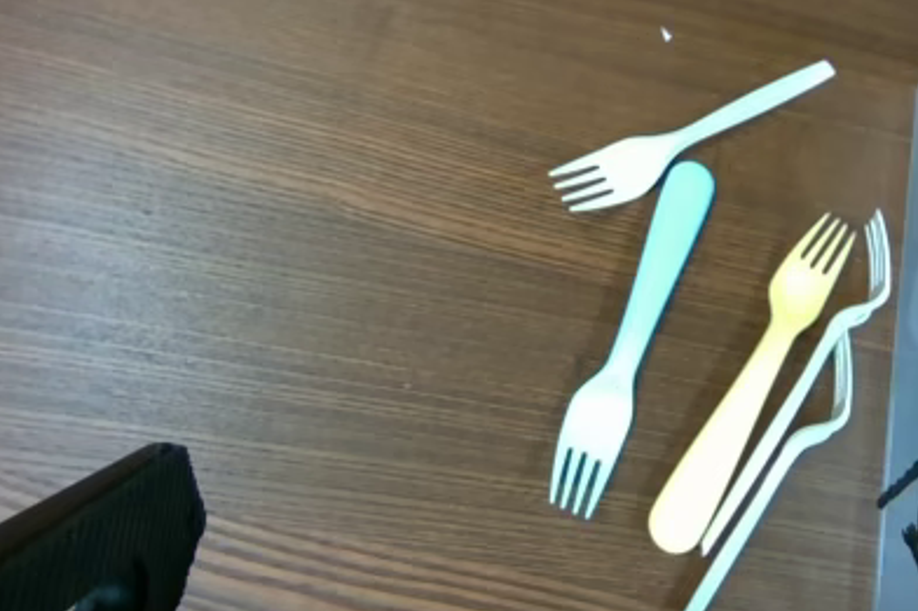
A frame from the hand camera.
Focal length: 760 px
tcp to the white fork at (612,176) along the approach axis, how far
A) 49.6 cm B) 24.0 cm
B
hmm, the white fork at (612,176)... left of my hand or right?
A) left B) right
B
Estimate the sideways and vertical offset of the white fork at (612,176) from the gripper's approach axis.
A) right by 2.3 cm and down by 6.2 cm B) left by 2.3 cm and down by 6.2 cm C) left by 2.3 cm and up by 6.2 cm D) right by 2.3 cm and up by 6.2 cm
A
